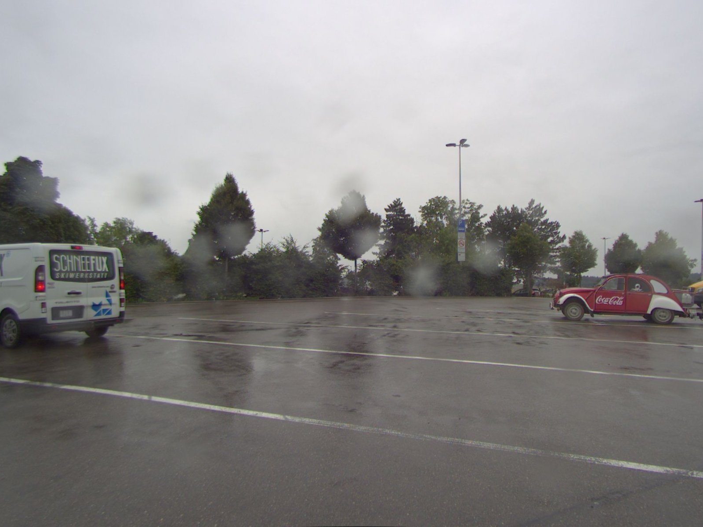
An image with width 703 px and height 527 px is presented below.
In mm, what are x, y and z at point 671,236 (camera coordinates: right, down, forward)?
(30379, -2482, 40596)

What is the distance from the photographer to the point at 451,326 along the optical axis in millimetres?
30796

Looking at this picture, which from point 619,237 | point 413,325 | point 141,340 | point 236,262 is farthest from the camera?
point 619,237

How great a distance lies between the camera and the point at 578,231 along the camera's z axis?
35.5m

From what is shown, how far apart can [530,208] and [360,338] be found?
128 feet

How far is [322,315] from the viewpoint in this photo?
25.1m

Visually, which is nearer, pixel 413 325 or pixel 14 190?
pixel 413 325

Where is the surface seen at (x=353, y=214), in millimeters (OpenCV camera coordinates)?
(139, -2801, 25536)

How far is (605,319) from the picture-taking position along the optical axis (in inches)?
529

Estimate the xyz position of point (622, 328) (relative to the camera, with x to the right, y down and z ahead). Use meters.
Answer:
(8.46, 1.96, 13.34)

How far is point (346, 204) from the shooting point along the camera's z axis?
27010 mm

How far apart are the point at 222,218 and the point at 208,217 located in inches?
29.9

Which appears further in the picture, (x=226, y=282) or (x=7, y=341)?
(x=226, y=282)

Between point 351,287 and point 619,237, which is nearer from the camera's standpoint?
point 351,287

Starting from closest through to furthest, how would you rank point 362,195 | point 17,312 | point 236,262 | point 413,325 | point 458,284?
point 17,312, point 413,325, point 236,262, point 362,195, point 458,284

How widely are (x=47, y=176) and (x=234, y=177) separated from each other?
31.3 ft

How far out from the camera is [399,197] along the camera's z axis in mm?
67108

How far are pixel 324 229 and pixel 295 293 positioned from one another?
4343 mm

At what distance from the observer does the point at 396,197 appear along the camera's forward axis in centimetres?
6681

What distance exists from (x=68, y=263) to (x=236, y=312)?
6.28 meters

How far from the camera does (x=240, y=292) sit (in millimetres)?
23553

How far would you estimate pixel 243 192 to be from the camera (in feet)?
76.8

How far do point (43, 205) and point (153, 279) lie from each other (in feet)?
21.7
